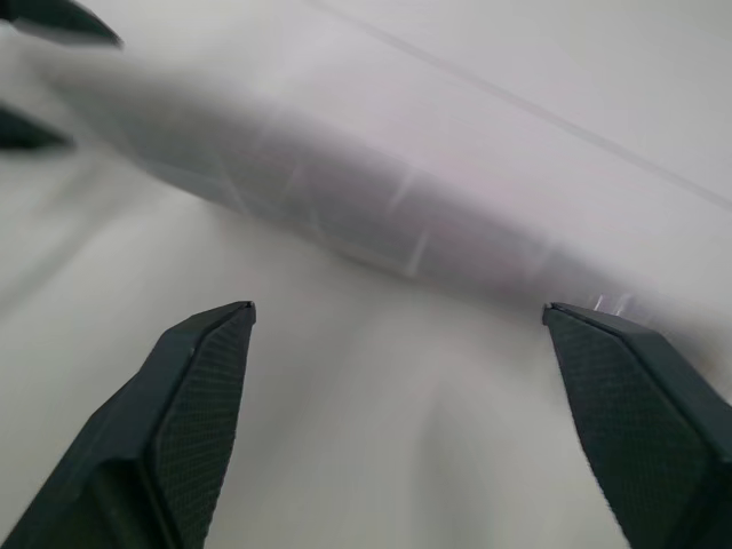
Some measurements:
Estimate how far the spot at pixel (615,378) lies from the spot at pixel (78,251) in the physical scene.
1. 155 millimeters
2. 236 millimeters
2. 236 millimeters
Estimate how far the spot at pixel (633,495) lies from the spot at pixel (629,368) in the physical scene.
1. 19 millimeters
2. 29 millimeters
1. 19 millimeters
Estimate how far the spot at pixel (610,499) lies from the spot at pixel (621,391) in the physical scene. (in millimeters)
19 millimeters
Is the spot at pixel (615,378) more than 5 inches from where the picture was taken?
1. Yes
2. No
2. No
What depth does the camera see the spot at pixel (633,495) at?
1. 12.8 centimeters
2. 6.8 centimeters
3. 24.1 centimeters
2. 6.8 centimeters
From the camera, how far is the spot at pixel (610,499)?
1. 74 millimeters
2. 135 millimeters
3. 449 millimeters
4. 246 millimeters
1. 74 millimeters
